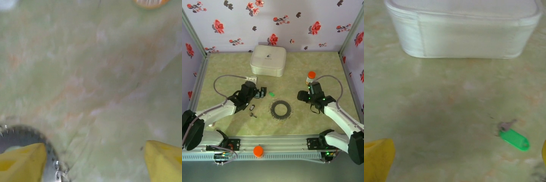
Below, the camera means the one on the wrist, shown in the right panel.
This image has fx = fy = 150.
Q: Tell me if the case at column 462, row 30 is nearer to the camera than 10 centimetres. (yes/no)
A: no
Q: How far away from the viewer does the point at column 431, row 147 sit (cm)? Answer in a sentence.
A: Measured from the camera, the point at column 431, row 147 is 21.2 centimetres away.
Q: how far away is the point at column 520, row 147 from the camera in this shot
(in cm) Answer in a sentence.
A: From the lens, the point at column 520, row 147 is about 21.3 centimetres away.
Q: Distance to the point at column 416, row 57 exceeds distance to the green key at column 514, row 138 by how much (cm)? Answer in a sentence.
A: The front-to-back separation from the green key at column 514, row 138 back to the point at column 416, row 57 is 7.2 centimetres.
